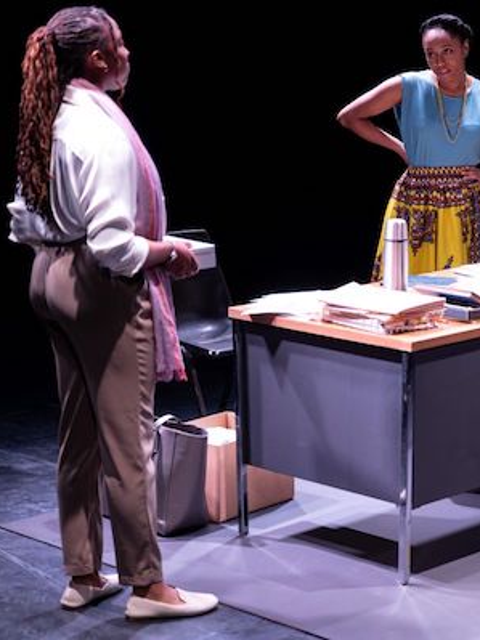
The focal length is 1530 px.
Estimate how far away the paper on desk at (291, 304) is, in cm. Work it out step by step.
Edge pixels: (247, 305), (323, 304)
Actual span: about 23.1 cm
Apparent span = sqrt((323 - 247)^2 + (305 - 304)^2) = 76 px
Depth = focal length * actual span / apparent span = 1530 * 23.1 / 76 = 465.0 cm
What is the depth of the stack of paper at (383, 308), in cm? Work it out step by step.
Edge pixels: (321, 298), (442, 318)
Actual span: about 35.0 cm
Apparent span = sqrt((442 - 321)^2 + (318 - 298)^2) = 123 px
Depth = focal length * actual span / apparent span = 1530 * 35.0 / 123 = 435.4 cm
